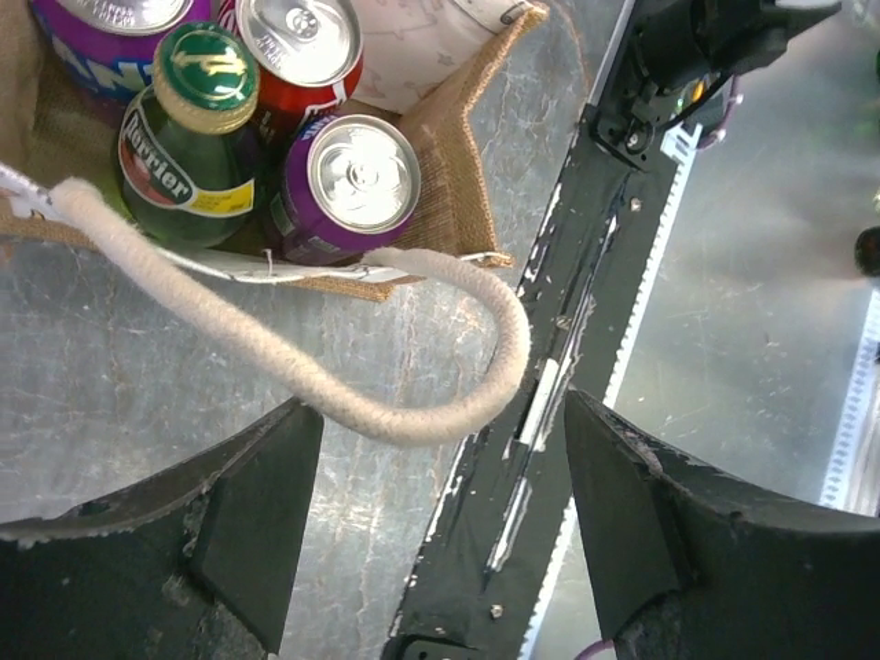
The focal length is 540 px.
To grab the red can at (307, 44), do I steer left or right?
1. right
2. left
2
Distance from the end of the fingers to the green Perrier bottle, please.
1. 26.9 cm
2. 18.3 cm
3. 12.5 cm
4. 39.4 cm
3
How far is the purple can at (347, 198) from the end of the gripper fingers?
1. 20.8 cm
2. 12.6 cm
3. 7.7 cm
2
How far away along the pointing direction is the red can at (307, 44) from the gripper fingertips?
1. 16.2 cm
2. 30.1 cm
1
